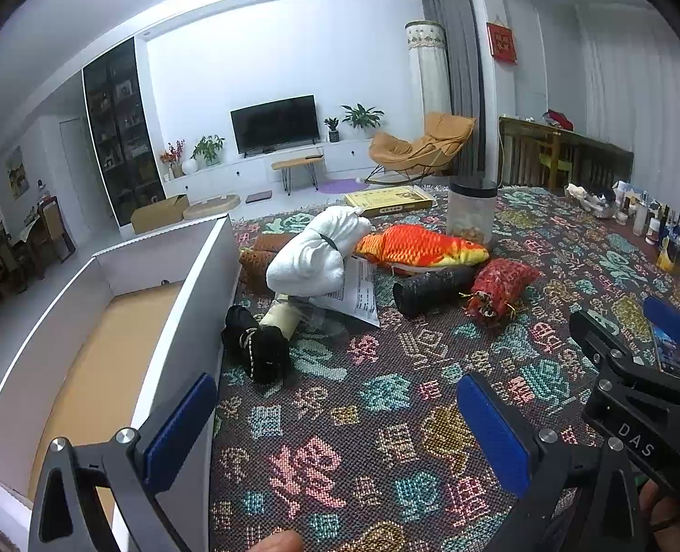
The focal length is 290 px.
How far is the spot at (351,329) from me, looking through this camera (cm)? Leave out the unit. 33.0
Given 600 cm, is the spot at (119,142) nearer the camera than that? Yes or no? Yes.
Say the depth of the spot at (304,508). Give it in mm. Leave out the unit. 163
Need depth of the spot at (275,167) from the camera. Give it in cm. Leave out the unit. 249.9
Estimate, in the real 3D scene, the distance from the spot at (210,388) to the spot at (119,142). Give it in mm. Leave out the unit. 3609
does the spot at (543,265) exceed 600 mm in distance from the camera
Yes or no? No.
